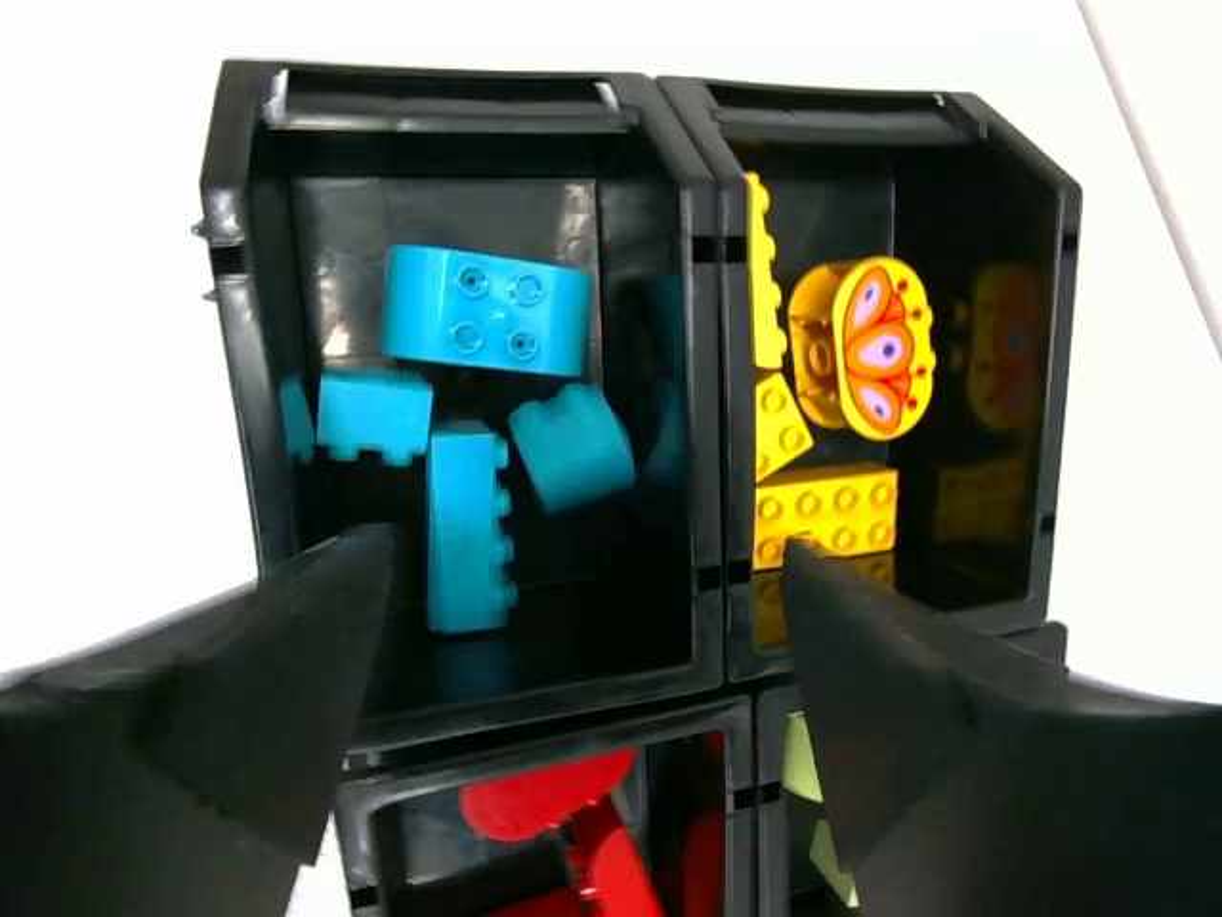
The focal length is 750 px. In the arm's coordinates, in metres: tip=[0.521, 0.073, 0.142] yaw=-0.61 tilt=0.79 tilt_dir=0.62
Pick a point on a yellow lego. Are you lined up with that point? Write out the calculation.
Yellow lego: at (783, 438)
Going straight down, the gripper lands at: (500, 476)
Offset right in the picture ~ 0.104 m
Offset up in the picture ~ 0.008 m
Picture right, in the arm's axes = (cos(yaw), sin(yaw)) = (cos(-0.61), sin(-0.61)) = (0.820, -0.573)
Picture up, in the arm's axes = (-sin(yaw), cos(yaw)) = (0.573, 0.820)
Move = offset right * picture right + offset up * picture up = 0.104 * (0.820, -0.573) + 0.008 * (0.573, 0.820) = (0.090, -0.053) m
Goal = tip + move = (0.521, 0.073) + (0.090, -0.053) = (0.611, 0.020) m
Distance to move = sqrt(0.090**2 + (-0.053)**2) = 0.104 m
Lined up (within 0.02 m)? 0.104 >= 0.02, so no
